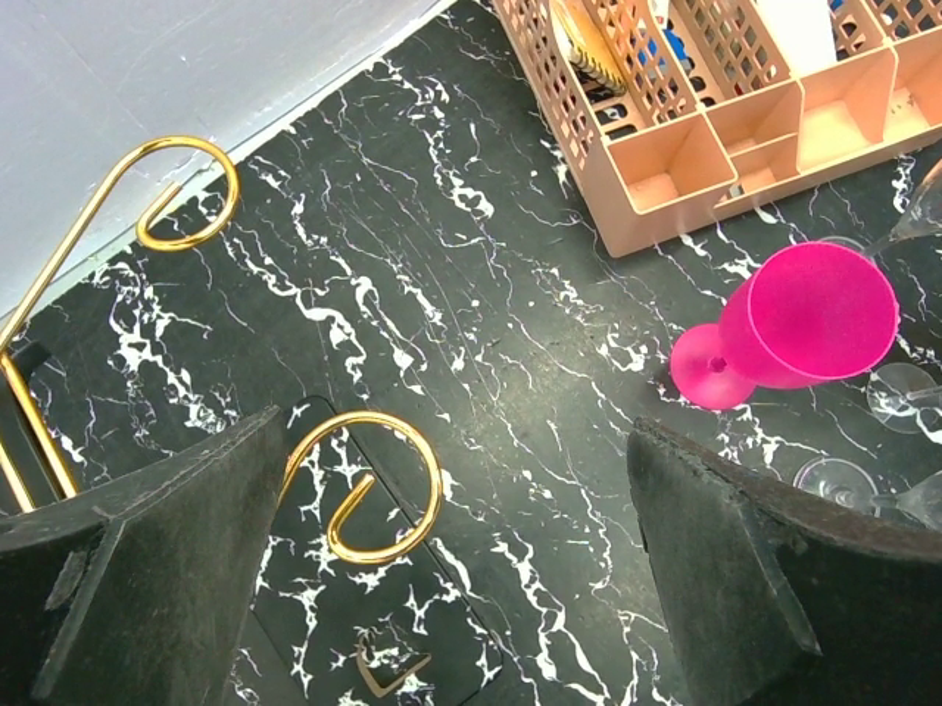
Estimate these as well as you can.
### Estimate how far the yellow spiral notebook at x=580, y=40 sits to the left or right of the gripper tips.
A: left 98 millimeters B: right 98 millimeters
B

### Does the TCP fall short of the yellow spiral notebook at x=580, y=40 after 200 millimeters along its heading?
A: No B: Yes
B

